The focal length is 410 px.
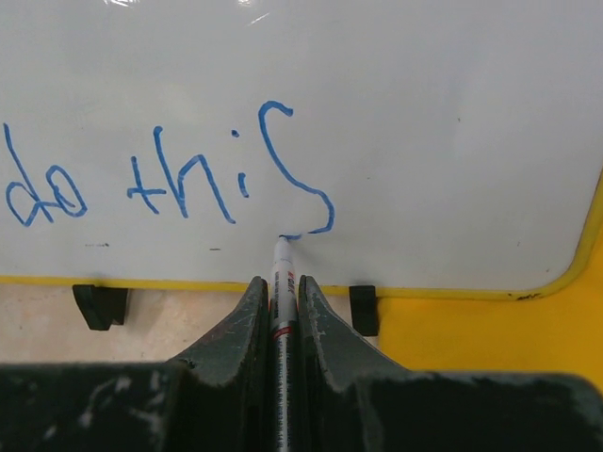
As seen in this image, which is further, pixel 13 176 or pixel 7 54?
pixel 13 176

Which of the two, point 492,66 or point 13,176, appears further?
point 13,176

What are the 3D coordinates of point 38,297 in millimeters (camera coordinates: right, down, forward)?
(-179, 48, 274)

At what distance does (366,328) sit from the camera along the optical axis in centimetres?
21.2

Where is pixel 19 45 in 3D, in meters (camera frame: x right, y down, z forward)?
(-0.117, -0.075, 0.167)

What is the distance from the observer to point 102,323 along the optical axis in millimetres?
233

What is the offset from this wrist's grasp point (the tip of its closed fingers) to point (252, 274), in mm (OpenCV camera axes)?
(-21, 4, 67)

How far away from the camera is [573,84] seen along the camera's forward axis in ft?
0.465

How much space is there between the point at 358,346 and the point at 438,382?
5.1 cm

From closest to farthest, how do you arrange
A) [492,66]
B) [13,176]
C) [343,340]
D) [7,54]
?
[343,340]
[492,66]
[7,54]
[13,176]

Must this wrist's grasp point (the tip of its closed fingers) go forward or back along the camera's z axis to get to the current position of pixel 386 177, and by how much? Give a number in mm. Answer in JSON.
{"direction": "forward", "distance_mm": 24}

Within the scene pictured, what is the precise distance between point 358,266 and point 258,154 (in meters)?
0.073

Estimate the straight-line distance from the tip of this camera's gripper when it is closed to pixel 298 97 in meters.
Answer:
0.073

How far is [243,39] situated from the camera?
0.497ft

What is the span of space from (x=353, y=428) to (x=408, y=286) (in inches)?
7.05

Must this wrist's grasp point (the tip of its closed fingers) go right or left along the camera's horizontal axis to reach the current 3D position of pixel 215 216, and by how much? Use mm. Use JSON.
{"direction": "left", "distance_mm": 37}

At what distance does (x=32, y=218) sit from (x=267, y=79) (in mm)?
154

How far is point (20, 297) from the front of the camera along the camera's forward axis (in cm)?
27.6

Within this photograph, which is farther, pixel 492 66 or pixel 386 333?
pixel 386 333

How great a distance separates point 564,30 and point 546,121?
0.031m

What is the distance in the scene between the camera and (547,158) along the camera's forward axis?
0.158 meters

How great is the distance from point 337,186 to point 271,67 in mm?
56

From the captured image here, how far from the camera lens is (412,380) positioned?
0.108 ft

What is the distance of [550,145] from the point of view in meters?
0.155

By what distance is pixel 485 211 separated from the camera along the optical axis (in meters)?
0.174

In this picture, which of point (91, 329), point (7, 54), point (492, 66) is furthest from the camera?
point (91, 329)

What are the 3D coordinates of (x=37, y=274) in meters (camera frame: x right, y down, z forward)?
(-0.158, 0.029, 0.241)
